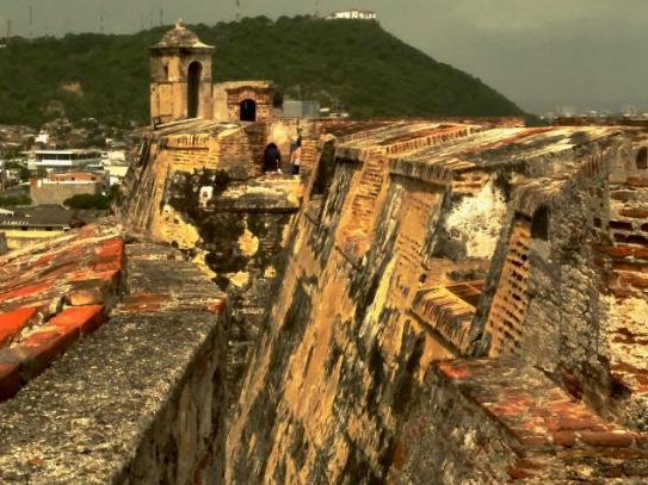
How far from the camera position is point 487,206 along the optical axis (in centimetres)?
710

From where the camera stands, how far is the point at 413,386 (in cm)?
642

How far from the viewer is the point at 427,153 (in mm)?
8519

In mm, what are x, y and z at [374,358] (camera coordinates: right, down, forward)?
(393, 956, 7449)

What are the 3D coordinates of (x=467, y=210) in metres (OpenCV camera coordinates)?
(1.11, -0.27, 7.10)

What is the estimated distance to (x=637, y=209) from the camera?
4.28 meters

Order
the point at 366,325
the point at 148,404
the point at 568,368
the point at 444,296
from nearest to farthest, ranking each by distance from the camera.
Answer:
the point at 148,404 < the point at 568,368 < the point at 444,296 < the point at 366,325

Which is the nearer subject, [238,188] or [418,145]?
[418,145]

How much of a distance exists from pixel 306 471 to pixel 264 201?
6.97m

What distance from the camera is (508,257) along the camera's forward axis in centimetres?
566

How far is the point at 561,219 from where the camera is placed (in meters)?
4.89

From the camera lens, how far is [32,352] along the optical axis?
260 centimetres

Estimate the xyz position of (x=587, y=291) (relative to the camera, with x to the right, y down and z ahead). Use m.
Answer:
(1.29, 0.23, 4.58)

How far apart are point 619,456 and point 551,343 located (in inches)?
33.4

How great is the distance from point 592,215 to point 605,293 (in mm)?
394

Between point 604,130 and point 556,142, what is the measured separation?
420mm

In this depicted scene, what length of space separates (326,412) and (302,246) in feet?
14.6

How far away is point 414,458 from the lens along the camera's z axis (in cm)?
552

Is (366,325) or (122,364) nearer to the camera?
(122,364)

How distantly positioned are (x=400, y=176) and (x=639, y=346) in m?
4.48

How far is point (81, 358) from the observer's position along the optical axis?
112 inches

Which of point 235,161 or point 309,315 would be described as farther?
point 235,161

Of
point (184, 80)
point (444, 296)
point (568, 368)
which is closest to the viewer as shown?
point (568, 368)
